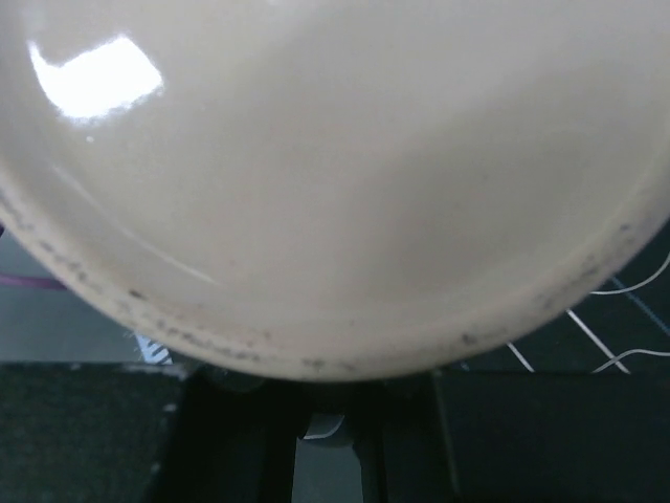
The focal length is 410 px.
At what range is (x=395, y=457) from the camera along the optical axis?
51mm

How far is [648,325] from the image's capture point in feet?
0.799

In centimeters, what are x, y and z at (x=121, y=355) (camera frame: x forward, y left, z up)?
(37.0, 19.6, -9.5)

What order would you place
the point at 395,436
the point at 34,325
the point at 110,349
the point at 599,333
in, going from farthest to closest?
the point at 34,325
the point at 110,349
the point at 599,333
the point at 395,436

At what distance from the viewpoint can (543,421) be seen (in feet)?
0.106

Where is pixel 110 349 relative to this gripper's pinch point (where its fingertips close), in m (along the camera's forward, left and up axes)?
(0.228, 0.207, -0.073)

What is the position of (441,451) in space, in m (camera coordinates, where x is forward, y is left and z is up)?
(0.032, -0.008, -0.016)

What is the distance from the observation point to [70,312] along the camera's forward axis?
0.409 meters

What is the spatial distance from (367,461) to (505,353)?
0.769 ft

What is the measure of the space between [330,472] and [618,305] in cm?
21.6

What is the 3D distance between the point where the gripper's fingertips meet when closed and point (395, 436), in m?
0.100

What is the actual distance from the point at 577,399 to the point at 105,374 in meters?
0.040

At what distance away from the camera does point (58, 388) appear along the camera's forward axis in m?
0.034

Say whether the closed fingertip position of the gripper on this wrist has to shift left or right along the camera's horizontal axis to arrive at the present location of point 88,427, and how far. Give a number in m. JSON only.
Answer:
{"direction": "left", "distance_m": 0.017}

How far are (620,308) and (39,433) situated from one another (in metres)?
0.297

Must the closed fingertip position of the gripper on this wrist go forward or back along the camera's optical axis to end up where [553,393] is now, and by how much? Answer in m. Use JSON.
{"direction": "back", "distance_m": 0.116}

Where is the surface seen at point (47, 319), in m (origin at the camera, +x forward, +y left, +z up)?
(0.418, 0.298, -0.070)

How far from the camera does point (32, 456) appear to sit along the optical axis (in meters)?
0.030

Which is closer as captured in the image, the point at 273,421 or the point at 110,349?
the point at 273,421

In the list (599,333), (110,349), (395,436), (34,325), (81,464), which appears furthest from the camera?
(34,325)

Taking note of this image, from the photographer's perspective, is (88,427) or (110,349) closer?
(88,427)

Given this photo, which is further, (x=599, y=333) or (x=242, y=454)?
(x=599, y=333)

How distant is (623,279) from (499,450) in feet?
0.920

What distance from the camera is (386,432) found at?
0.049 metres

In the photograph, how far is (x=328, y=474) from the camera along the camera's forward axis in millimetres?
279

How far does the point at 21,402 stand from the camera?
0.107 ft
